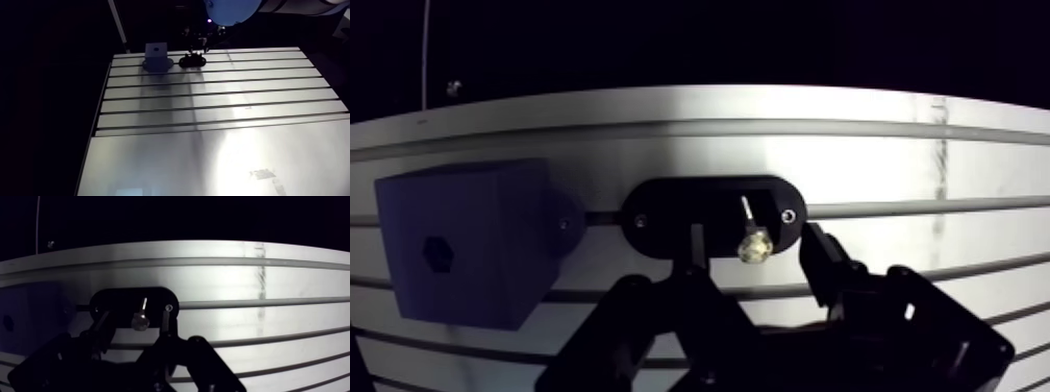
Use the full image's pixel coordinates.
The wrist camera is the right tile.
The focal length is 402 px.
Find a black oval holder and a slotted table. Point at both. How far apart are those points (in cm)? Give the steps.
Black oval holder: at (662, 214), depth: about 21.8 cm
Slotted table: at (891, 156), depth: about 22.2 cm
Offset in the image plane: about 14.4 cm
Depth offset = 22.2 - 21.8 = 0.4 cm
Total distance = sqrt(offset in the image plane^2 + depth offset^2) = sqrt(14.4^2 + 0.4^2) = 14.4 cm
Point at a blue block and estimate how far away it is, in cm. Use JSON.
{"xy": [475, 245], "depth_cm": 16.0}
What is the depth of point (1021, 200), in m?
0.232
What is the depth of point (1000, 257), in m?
0.236
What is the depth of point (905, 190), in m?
0.226
